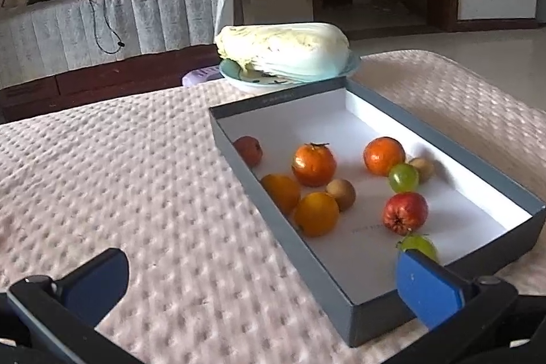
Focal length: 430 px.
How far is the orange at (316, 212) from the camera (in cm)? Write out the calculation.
True span ~ 3.2 cm
Edges: (306, 196), (328, 232)
Span in the image = sqrt((328 - 306)**2 + (232 - 196)**2) = 42 px
Depth = focal length * true span / span in the image = 430 * 3.2 / 42 = 32.8 cm
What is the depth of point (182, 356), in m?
0.239
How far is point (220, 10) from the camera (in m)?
1.771
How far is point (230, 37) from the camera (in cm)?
62.6
